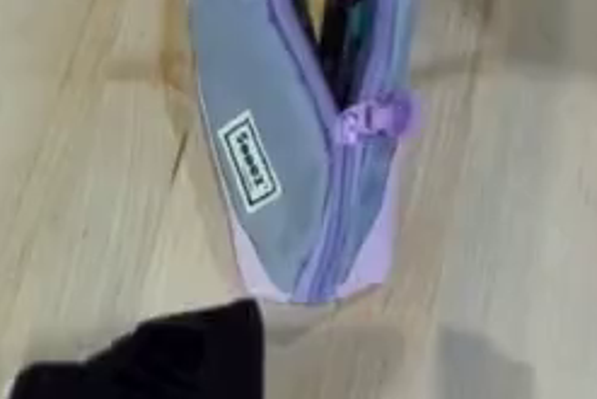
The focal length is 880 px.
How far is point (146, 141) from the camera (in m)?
0.434
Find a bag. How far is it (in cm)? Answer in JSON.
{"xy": [303, 37], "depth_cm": 34.5}
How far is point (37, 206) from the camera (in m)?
0.427
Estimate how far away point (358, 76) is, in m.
0.370
